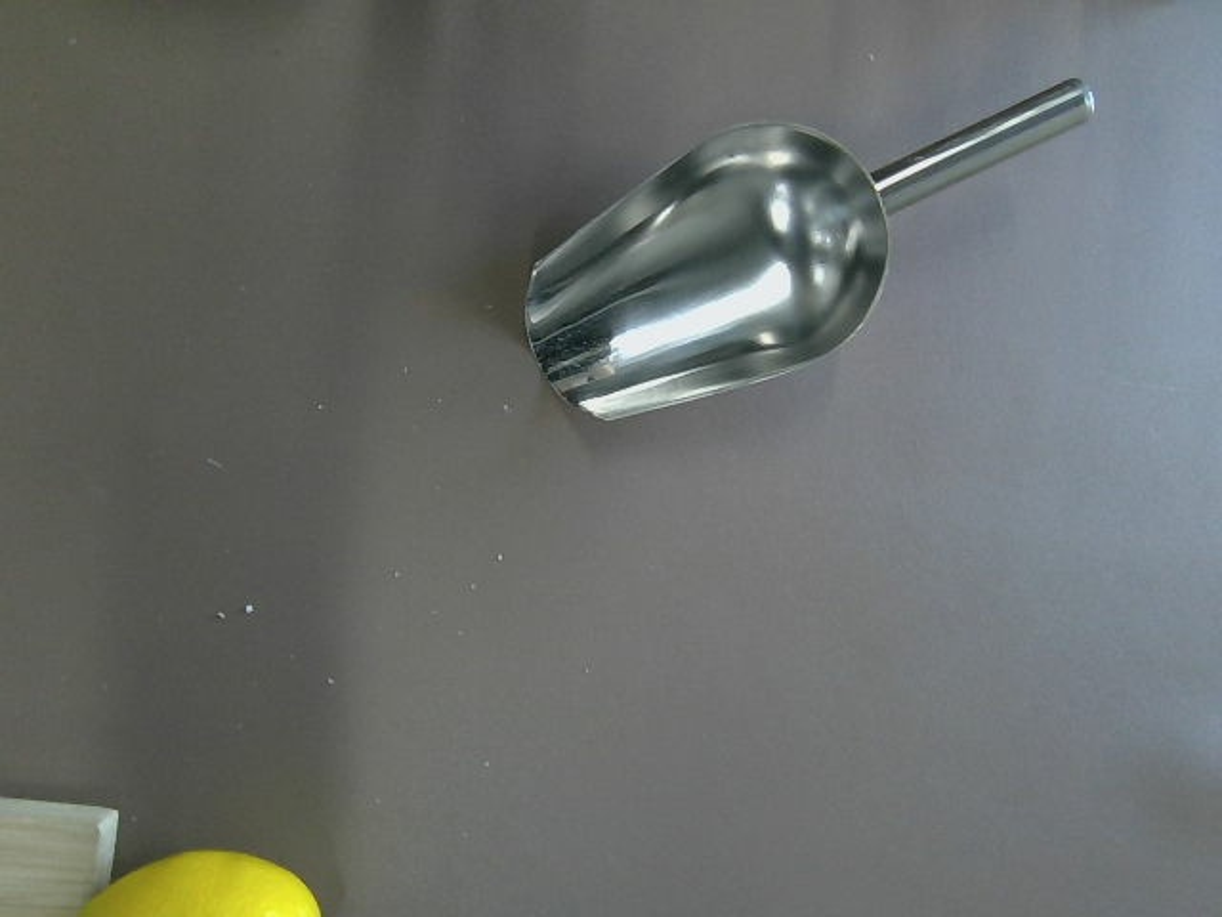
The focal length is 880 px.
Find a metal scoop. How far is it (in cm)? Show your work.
Position in the image: (739, 266)
Edge pixels: (747, 127), (868, 308)
Span in the image = √((868 − 747)² + (308 − 127)²) = 218 px
Actual span ≈ 8.6 cm
Distance = focal length × actual span / span in the image = 880 × 8.6 / 218 = 34.7 cm
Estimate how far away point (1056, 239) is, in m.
0.41
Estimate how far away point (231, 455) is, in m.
0.36
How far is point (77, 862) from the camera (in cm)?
34.3
